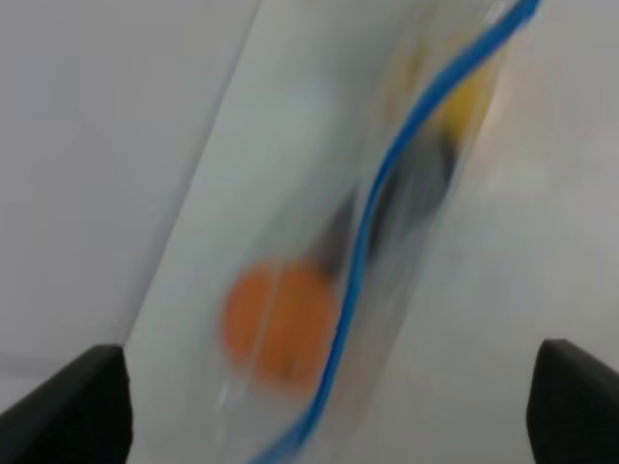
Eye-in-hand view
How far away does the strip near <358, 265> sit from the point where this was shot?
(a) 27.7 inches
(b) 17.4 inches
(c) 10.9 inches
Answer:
b
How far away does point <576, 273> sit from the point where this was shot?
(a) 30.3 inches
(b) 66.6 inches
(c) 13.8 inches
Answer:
c
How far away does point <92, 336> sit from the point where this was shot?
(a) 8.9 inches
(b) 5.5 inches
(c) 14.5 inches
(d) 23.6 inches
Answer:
d
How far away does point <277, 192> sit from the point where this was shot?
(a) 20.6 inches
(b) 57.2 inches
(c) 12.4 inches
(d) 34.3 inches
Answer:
a
